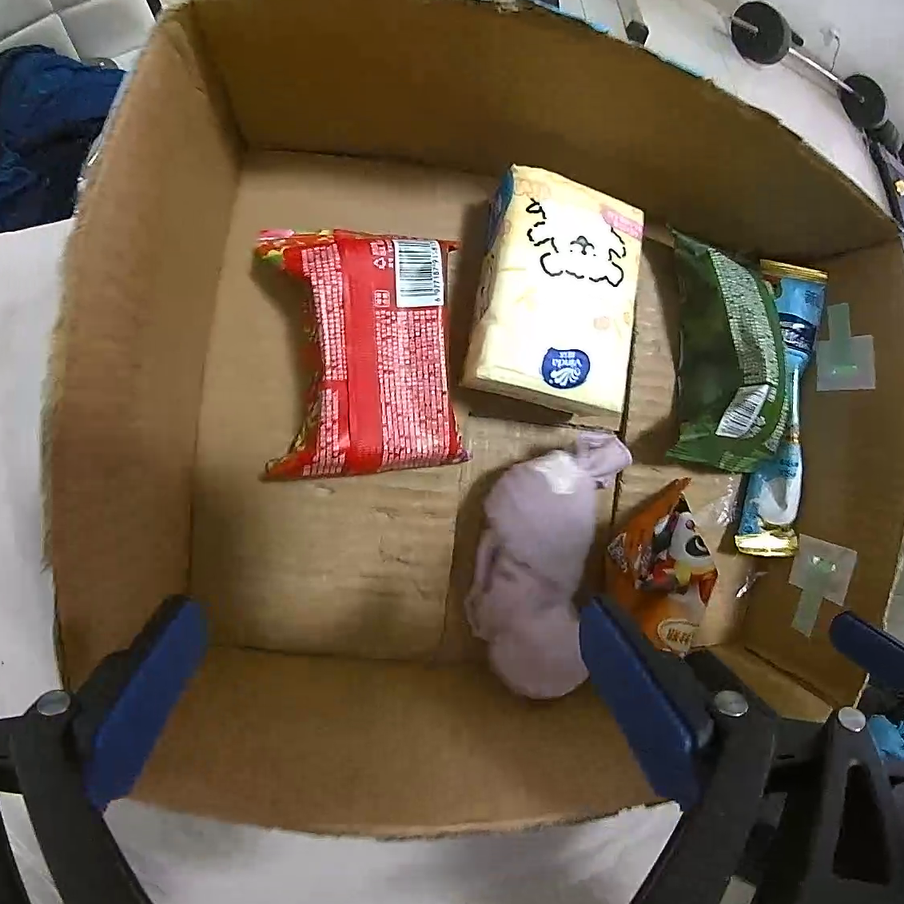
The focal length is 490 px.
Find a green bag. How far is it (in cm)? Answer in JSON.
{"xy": [729, 356], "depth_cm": 18.3}
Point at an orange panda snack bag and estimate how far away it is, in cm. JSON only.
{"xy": [664, 564], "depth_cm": 17.7}
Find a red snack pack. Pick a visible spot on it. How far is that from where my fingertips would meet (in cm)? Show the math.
Where the fingertips would meet: pixel (388, 586), depth: about 13.1 cm
Red snack pack: pixel (376, 356), depth: about 17.4 cm
Ahead = object depth - fingertip depth = 17.4 - 13.1 = 4.3 cm
Right of the fingertips: about -0.4 cm
Down from the fingertips: about -7.1 cm
Straight-line distance = sqrt(ahead^2 + right^2 + down^2) = sqrt(4.3^2 + (-0.4)^2 + (-7.1)^2) = 8.3 cm
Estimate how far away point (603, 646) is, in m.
0.10
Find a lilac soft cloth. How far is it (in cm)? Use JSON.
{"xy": [534, 564], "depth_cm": 18.7}
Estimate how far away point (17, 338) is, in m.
0.19
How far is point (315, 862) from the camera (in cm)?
22.8
